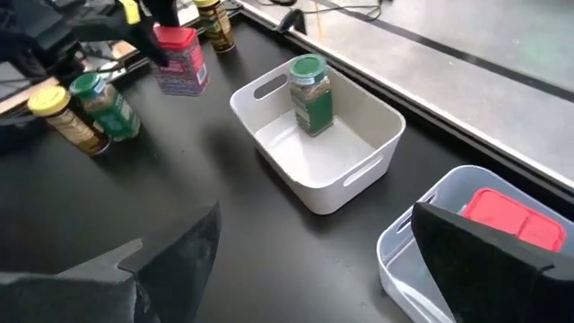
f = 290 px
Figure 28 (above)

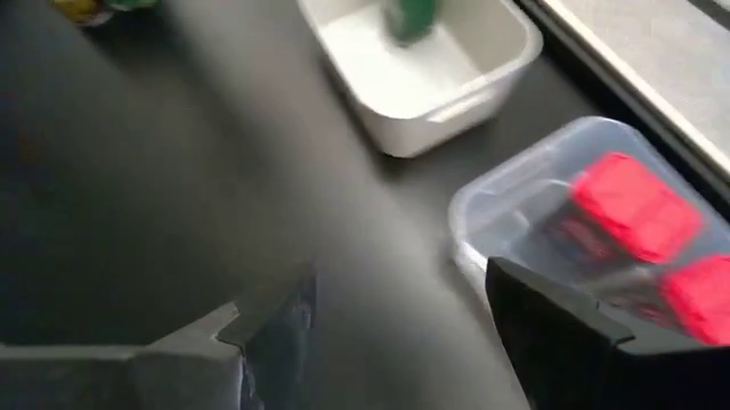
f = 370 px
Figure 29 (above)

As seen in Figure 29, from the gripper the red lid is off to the right.
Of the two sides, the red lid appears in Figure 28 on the left.
